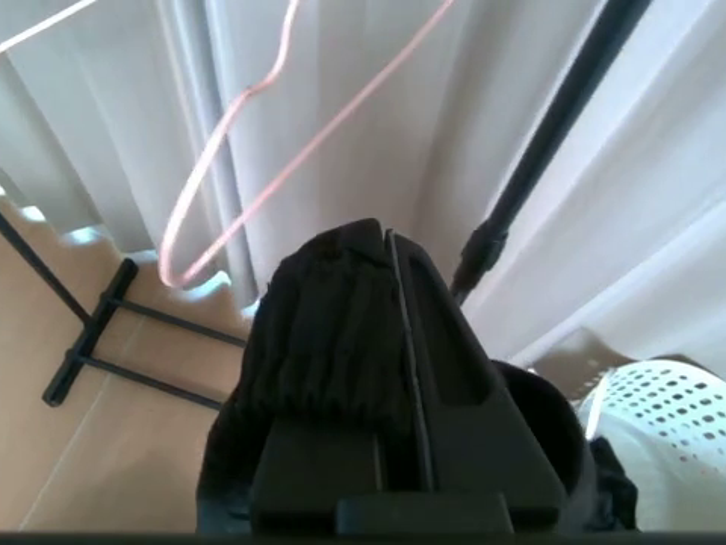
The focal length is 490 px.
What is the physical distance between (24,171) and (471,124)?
1.065 metres

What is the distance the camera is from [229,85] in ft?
2.053

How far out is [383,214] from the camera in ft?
2.820

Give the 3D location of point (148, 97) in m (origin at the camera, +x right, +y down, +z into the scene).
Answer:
(-0.348, -0.284, 0.778)

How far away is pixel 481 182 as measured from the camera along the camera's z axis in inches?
26.38

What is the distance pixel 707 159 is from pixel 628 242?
16.4cm

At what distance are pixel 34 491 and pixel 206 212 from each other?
0.718 meters

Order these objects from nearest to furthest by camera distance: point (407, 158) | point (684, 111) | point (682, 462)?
point (684, 111) → point (407, 158) → point (682, 462)

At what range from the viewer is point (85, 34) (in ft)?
2.158

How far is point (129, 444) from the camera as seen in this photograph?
3.622ft

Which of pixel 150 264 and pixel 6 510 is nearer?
pixel 6 510

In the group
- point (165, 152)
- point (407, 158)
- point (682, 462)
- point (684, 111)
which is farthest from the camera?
point (682, 462)

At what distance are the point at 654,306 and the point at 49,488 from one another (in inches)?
49.73

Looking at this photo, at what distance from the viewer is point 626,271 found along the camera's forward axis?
0.720m

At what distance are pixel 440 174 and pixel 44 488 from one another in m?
1.065

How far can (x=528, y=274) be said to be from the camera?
2.956 feet

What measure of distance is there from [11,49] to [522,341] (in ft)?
3.465

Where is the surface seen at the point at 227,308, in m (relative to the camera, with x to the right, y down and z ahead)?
(-0.364, 0.094, 1.301)

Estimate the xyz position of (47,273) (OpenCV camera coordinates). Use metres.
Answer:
(-0.654, 0.001, 0.980)

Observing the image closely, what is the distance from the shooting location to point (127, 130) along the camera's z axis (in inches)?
32.20

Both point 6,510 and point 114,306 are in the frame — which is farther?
point 114,306

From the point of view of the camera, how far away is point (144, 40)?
69.1 centimetres

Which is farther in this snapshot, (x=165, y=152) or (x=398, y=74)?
(x=165, y=152)
